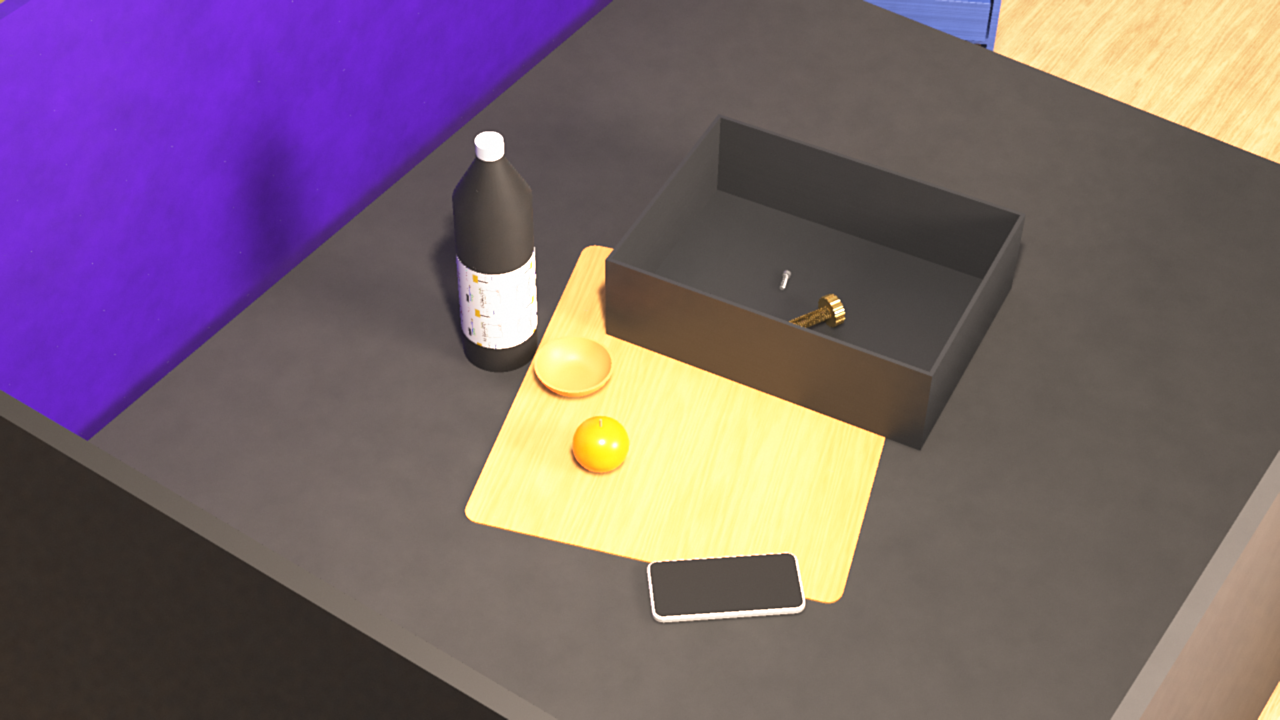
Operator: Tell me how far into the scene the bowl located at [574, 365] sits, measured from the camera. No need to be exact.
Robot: Approximately 237 cm
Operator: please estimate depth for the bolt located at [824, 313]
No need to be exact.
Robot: Approximately 240 cm
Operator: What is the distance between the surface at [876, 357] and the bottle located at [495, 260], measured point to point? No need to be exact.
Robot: Approximately 43 cm
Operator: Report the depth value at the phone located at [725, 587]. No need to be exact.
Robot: Approximately 213 cm
